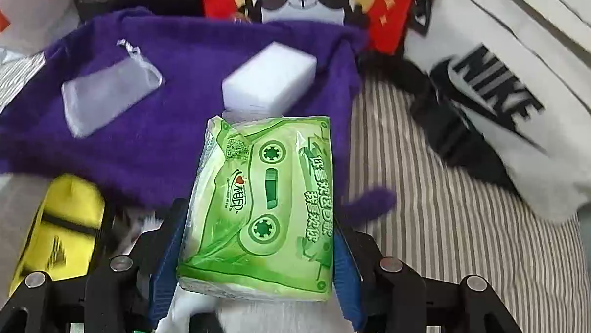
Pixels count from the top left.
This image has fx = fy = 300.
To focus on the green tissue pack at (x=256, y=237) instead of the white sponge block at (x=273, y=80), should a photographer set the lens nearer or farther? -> nearer
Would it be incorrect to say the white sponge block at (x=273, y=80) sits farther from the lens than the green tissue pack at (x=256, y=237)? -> no
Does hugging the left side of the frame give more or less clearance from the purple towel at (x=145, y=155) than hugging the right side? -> less
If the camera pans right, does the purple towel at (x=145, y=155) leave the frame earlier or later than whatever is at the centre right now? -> earlier
